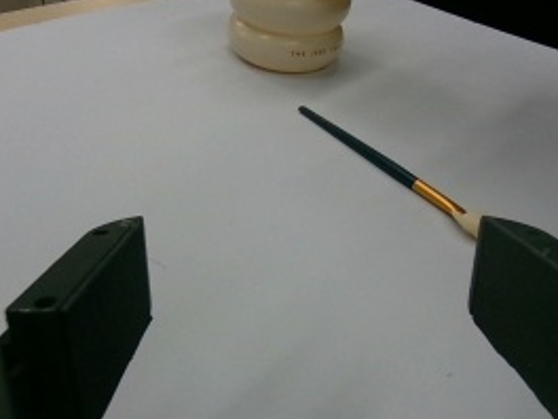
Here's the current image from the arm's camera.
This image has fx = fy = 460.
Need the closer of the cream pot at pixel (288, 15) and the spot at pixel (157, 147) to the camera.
The spot at pixel (157, 147)

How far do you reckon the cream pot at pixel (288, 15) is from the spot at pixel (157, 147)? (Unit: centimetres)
14.6 cm

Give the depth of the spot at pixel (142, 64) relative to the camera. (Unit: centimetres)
37.3 cm

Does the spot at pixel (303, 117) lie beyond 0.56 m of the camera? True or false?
False

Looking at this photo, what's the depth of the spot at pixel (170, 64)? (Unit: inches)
14.9 in

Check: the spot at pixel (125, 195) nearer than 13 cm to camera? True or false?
False

